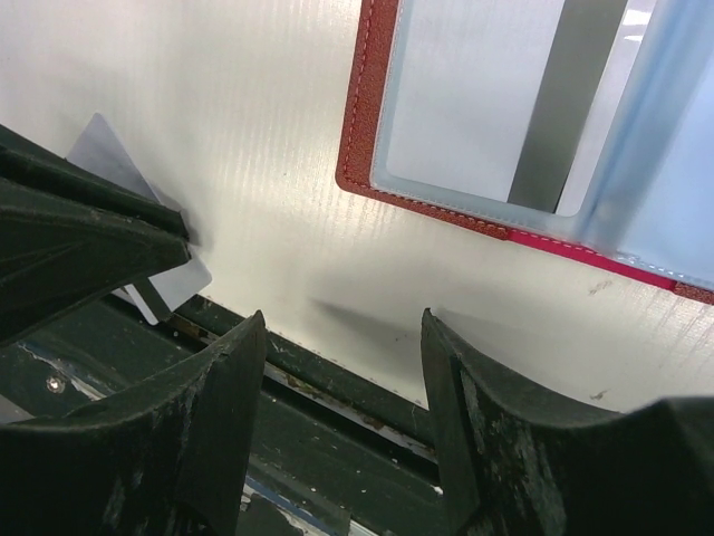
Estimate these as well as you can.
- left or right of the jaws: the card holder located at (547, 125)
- right
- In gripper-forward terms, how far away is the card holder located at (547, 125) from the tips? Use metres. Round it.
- approx. 0.02 m
